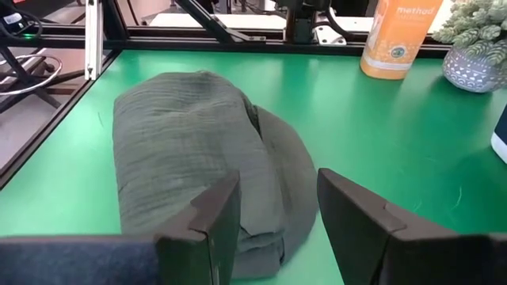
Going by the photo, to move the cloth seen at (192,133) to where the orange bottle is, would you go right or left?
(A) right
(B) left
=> (A)
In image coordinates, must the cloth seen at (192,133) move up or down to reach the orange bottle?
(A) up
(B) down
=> (A)
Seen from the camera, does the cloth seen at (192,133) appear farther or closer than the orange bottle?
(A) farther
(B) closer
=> (B)
